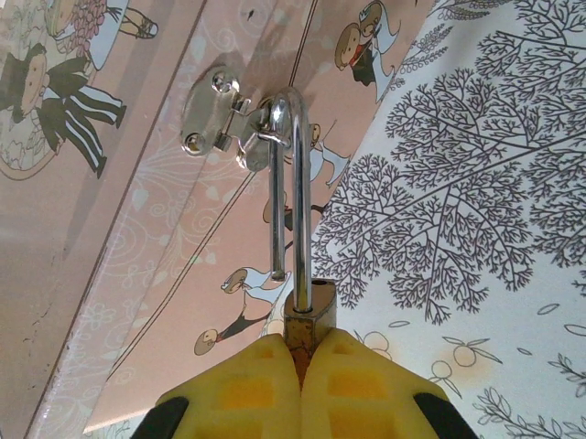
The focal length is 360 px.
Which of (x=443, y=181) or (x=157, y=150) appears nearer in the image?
(x=157, y=150)

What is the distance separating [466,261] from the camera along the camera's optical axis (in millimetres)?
119

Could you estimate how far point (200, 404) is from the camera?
2.42 inches

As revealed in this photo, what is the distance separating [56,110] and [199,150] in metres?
0.069

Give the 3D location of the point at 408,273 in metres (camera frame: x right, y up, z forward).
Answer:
(0.041, -0.020, 0.129)

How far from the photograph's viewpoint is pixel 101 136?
0.324ft

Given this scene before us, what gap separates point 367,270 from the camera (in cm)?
13.9

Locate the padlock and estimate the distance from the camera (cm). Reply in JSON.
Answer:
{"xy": [309, 306], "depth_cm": 8.8}

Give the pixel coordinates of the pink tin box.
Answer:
[137,238]

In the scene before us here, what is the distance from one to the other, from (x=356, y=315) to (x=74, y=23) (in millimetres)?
145

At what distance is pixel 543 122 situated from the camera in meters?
0.111

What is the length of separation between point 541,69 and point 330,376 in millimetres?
115

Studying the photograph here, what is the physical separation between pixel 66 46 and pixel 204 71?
7.5cm

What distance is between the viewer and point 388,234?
136mm

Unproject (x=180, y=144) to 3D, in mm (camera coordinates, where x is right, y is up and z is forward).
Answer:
(-28, 19, 88)

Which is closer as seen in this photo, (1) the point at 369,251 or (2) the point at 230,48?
(2) the point at 230,48

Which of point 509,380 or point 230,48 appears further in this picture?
point 509,380

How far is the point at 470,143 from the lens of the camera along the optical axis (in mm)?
123

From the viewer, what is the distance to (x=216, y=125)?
3.52 inches
